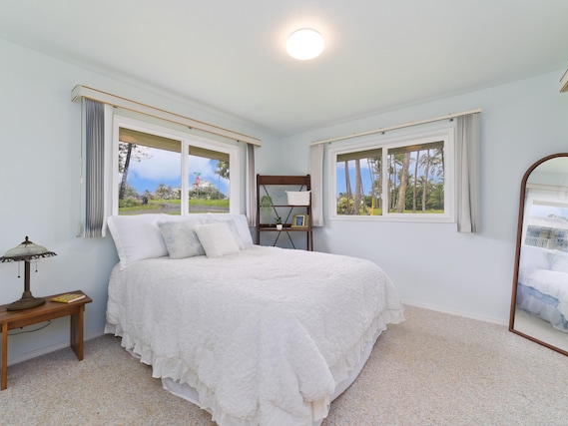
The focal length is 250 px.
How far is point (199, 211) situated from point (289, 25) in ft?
7.84

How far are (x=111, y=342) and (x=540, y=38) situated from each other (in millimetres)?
4342

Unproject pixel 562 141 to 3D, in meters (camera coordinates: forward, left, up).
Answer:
(2.34, -2.59, 0.67)

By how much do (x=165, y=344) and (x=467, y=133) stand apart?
11.3 feet

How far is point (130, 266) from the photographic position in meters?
2.22

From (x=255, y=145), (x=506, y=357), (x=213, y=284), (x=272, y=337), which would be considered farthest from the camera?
(x=255, y=145)

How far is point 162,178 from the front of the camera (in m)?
3.07

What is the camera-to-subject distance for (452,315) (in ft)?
9.31

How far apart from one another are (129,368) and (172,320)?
70 cm

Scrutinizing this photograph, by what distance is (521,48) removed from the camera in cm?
204

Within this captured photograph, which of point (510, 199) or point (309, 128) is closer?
point (510, 199)

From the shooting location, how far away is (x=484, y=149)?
2.71 meters

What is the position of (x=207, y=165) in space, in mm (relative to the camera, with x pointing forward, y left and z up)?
(3532, 1064, 663)

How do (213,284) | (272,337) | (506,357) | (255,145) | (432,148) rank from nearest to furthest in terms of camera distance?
(272,337) < (213,284) < (506,357) < (432,148) < (255,145)

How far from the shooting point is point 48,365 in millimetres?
1980

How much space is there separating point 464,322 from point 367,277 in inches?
59.6

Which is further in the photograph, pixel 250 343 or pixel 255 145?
pixel 255 145

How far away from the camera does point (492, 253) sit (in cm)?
268

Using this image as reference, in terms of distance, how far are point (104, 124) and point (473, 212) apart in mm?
3819

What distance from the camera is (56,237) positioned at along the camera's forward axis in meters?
2.21

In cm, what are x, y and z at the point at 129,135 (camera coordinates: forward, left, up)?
(276, 167, 84)

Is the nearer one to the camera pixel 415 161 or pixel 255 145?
pixel 415 161

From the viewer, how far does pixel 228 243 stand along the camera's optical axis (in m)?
2.70
